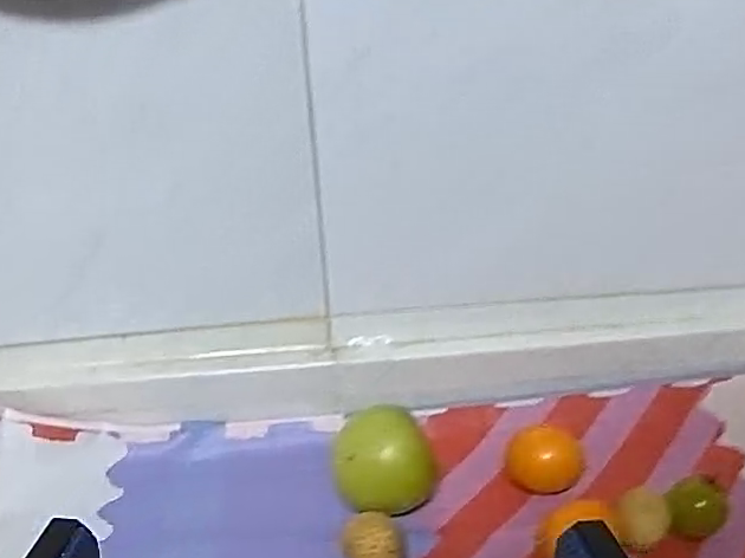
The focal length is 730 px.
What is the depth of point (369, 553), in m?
0.284
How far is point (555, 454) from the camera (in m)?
0.315
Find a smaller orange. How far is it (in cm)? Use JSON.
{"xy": [542, 455], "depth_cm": 31.6}
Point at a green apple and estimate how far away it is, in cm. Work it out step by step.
Position in the image: (383, 455)
Edges: (364, 409), (399, 515)
Apparent size = √((399 - 364)² + (515 - 409)²) = 112 px
True size ≈ 4.9 cm
Distance from the camera = focal length × true size / apparent size = 730 × 4.9 / 112 = 31.9 cm
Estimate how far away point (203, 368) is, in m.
0.367
